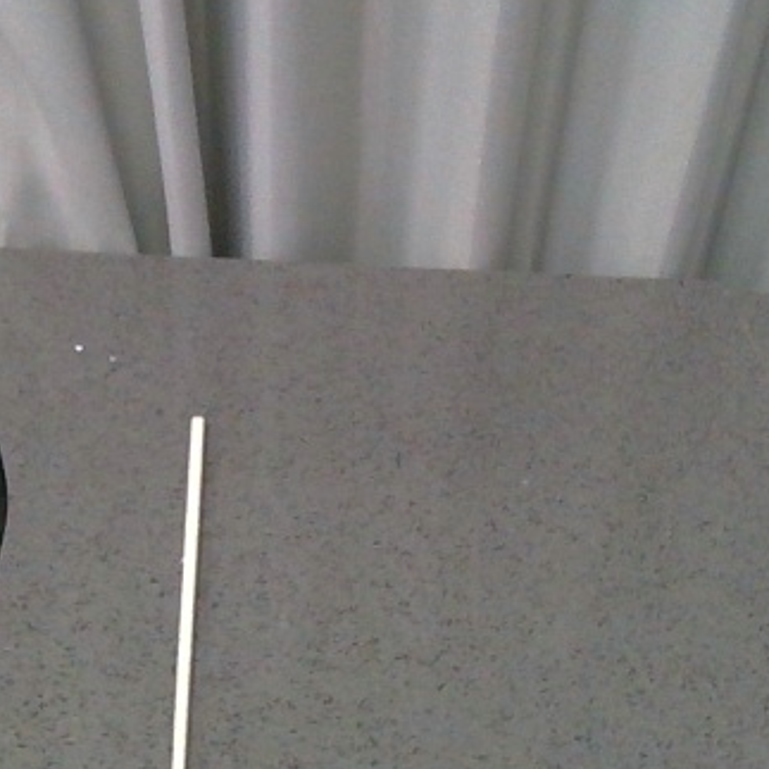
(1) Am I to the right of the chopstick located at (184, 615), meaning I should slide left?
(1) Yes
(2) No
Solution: 1
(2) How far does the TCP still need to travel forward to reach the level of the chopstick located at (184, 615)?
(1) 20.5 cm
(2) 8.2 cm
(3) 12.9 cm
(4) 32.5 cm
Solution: 1
